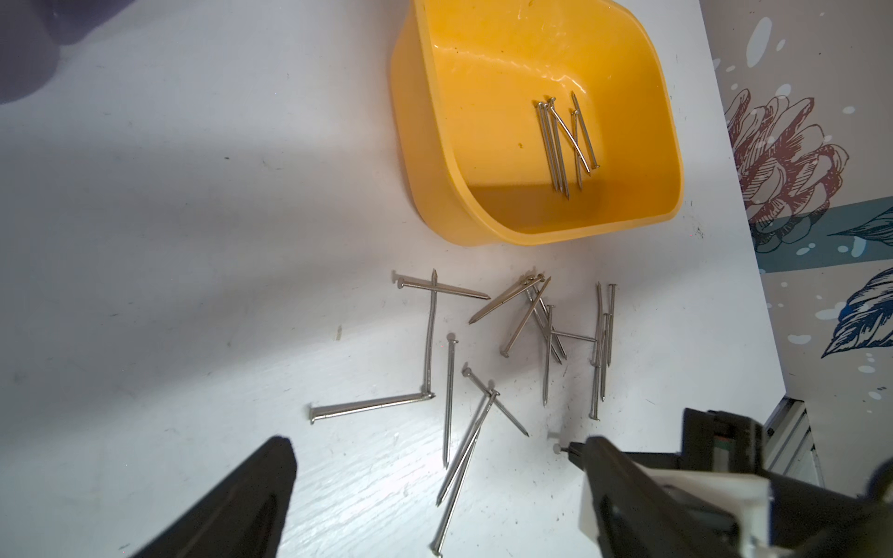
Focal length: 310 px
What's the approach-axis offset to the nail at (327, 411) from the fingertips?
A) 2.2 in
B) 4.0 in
A
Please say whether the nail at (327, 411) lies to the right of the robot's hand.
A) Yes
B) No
B
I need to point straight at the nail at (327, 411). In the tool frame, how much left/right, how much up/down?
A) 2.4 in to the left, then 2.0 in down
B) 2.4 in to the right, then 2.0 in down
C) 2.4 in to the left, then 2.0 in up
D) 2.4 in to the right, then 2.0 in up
A
